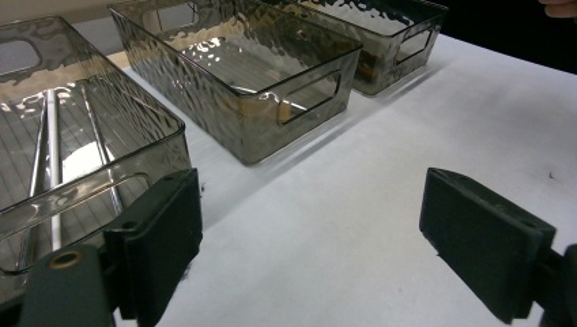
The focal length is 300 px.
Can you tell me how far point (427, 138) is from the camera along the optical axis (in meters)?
0.314

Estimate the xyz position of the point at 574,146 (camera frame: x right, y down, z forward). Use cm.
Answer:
(31.0, -1.9, 31.7)

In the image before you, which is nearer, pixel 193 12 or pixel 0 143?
pixel 0 143

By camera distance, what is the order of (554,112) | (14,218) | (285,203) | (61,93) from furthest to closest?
(554,112) → (61,93) → (285,203) → (14,218)

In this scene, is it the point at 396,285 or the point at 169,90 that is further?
the point at 169,90

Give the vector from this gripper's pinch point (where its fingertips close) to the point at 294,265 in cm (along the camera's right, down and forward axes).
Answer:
(-0.5, 6.4, 9.4)

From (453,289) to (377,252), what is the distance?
0.054 metres

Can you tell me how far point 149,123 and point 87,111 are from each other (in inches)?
4.84

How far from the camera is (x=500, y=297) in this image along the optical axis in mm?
68

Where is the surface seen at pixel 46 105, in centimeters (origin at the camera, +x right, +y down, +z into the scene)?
(-26.3, -6.4, 31.9)

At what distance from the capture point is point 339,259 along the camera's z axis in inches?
8.35

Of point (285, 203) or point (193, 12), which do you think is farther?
point (193, 12)

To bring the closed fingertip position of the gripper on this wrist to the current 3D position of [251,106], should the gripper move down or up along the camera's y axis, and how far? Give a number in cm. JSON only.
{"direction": "up", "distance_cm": 5.1}

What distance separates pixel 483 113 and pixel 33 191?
1.521 ft

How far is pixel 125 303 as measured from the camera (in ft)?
0.217

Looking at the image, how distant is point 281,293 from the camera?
0.193 metres

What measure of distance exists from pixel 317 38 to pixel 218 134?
157 mm

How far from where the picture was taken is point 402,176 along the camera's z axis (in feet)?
0.894

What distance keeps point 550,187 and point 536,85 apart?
21.6 cm

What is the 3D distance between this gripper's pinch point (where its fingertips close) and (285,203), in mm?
135

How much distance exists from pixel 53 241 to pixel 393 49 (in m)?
0.362

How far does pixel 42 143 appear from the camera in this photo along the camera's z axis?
0.912ft

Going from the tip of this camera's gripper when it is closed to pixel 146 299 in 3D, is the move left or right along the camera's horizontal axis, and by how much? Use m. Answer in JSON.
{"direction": "left", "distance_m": 0.041}

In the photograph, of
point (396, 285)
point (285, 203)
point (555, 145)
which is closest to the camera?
point (396, 285)

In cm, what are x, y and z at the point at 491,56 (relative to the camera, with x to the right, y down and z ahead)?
(32.3, -17.1, 46.5)

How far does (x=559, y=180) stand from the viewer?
0.278 meters

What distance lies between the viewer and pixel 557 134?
33.2 centimetres
